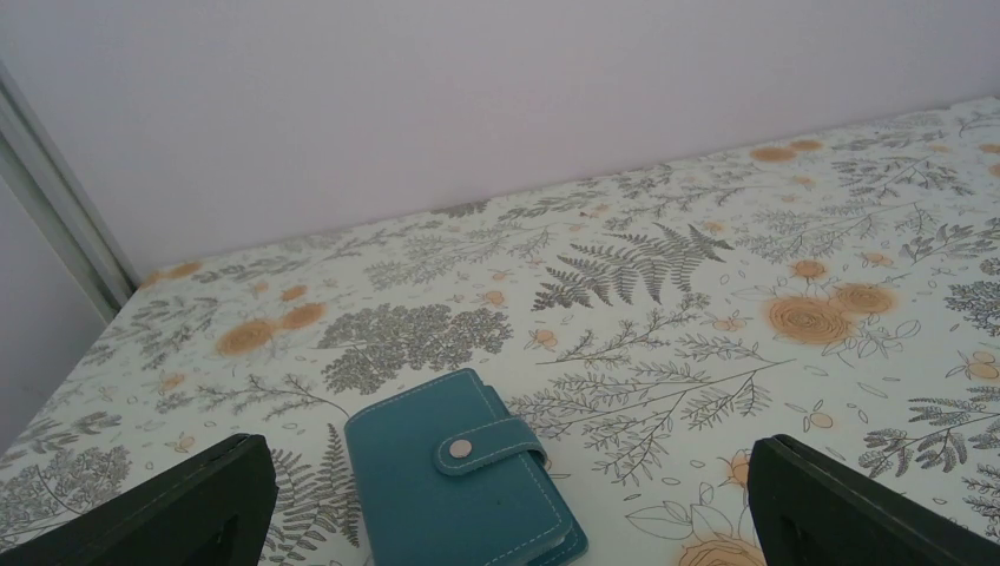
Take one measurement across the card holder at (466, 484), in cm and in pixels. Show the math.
Physical size ≈ 8.0 cm
Opposite edges: (359, 502), (545, 459)
Size in pixels = √((545 − 359)² + (502 − 459)²) = 191 px
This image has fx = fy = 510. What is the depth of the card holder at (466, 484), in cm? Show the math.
Depth = focal length × physical size / size in pixels = 510 × 8.0 / 191 = 21.4 cm
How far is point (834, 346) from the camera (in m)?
0.274
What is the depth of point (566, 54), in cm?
45.1
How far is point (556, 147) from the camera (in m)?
0.495
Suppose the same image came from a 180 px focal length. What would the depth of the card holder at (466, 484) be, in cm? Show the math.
Depth = focal length × physical size / size in pixels = 180 × 8.0 / 191 = 7.5 cm
